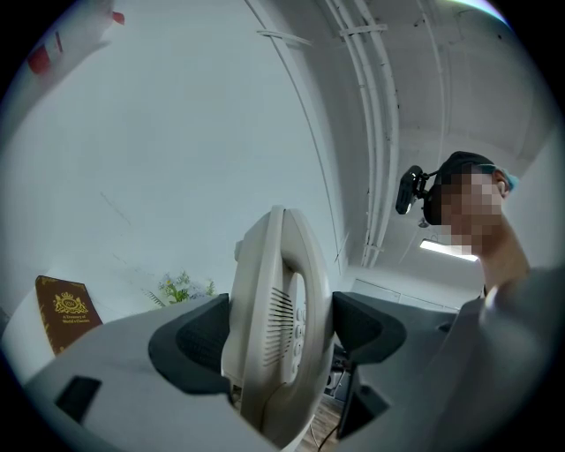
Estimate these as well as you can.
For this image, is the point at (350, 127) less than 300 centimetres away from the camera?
Yes
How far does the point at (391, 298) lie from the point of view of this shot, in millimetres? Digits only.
2139
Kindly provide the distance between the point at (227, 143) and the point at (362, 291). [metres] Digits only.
3.341
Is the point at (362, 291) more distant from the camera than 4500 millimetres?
No
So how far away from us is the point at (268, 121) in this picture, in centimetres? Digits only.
57.5
